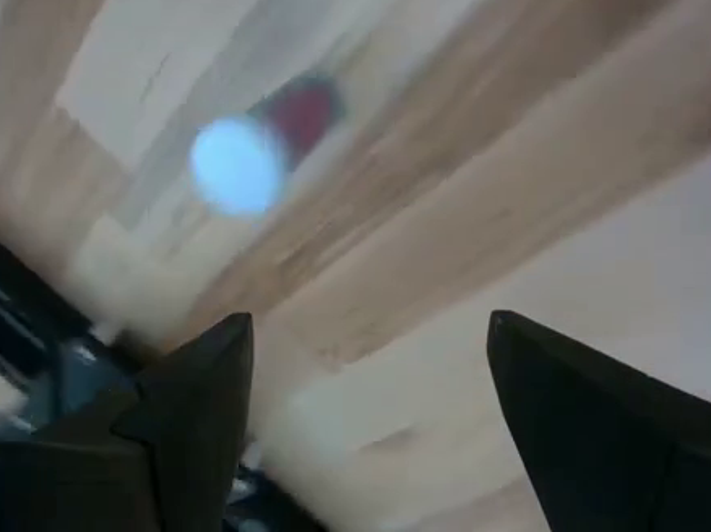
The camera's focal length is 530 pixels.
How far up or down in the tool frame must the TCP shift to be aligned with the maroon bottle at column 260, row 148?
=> up by 1.3 inches
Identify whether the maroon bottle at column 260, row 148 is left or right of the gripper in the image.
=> left
